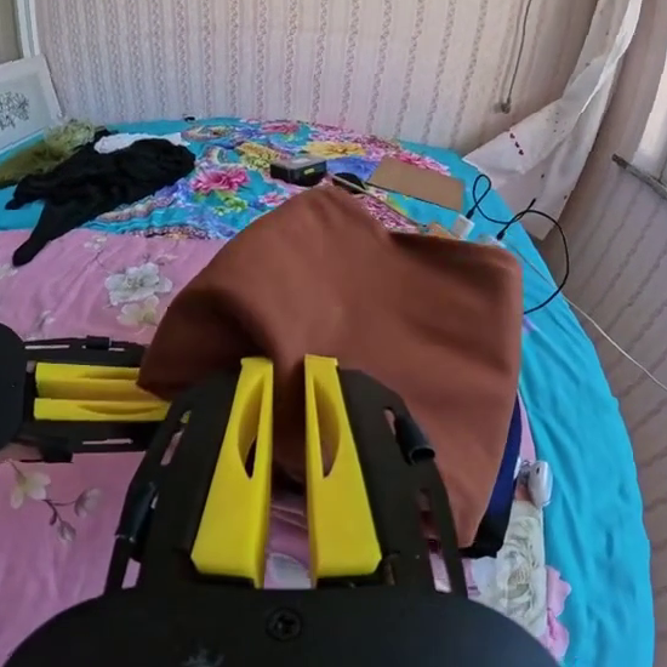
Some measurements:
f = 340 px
| depth of the surface at <129, 308> | 43.2 centimeters |
| the surface at <269, 170> depth (from camera) | 85.0 centimeters |
| range to the surface at <365, 177> | 90.0 centimeters |
| 3D dist the surface at <29, 200> to the surface at <244, 136> | 73.2 centimeters |
| sensor-to-surface at <450, 172> distance | 107.6 centimeters |
| estimated 3D distance, the surface at <398, 522> to the surface at <365, 177> | 96.2 centimeters |
| Euclidean distance the surface at <269, 170> to the surface at <129, 308> | 59.4 centimeters |
| viewer distance to the surface at <29, 200> | 65.4 centimeters |
